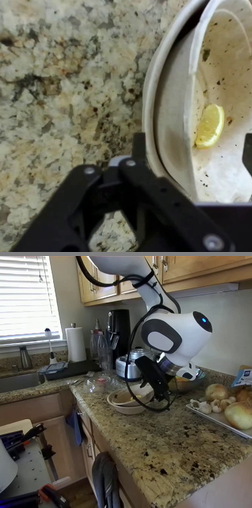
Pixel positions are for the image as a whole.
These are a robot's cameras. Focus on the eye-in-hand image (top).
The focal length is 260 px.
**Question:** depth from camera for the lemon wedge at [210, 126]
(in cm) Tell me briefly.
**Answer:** The camera sees the lemon wedge at [210, 126] at a depth of 30.6 centimeters.

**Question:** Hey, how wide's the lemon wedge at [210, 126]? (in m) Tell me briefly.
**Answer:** The real width of the lemon wedge at [210, 126] is roughly 0.029 meters.

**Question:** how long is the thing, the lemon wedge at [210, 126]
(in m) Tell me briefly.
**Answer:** Along its longest axis, the lemon wedge at [210, 126] measures 0.056 meters.

